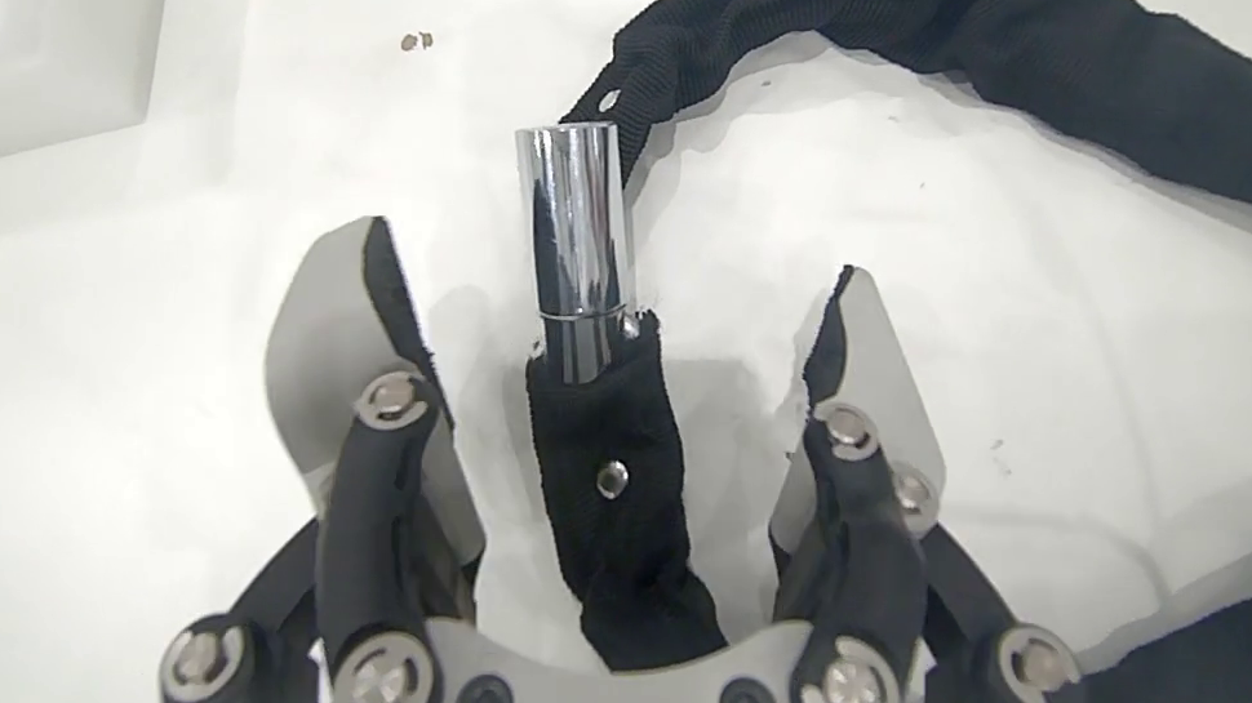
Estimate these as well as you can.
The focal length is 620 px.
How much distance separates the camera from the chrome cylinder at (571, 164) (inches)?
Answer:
About 4.3 in.
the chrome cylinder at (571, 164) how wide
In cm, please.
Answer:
About 1.7 cm.
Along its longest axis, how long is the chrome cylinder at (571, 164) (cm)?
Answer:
About 4.5 cm.
